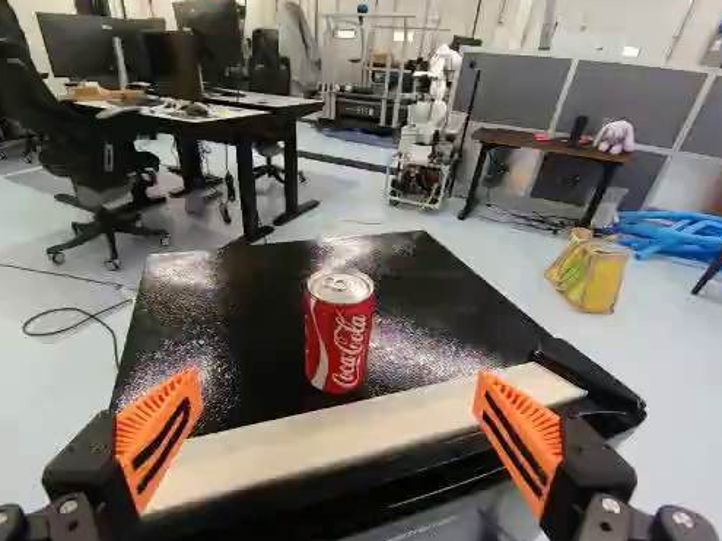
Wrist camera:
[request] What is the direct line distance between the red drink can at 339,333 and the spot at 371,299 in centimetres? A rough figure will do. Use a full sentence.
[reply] The real-world distance between the red drink can at 339,333 and the spot at 371,299 is approximately 4 cm.
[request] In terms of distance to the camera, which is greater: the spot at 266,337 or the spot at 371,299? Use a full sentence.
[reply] Depth comparison of the spot at 266,337 and the spot at 371,299: the farther is the spot at 266,337.
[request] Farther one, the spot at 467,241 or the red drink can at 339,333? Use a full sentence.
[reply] Between the spot at 467,241 and the red drink can at 339,333, the greater distance from the camera belongs to the spot at 467,241.
